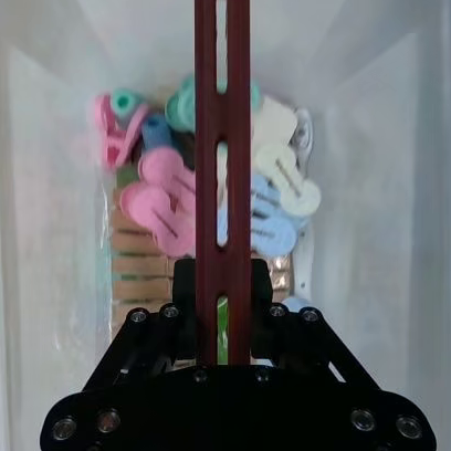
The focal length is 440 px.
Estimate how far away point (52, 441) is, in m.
0.10
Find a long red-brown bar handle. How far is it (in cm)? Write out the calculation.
Position in the image: (222, 271)
Edges: (196, 163), (249, 163)
Apparent size = 249 − 196 = 53 px
Real size ≈ 1.8 cm
Distance = focal length × real size / apparent size = 440 × 1.8 / 53 = 14.9 cm
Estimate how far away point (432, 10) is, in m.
0.17
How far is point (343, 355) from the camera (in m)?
0.14
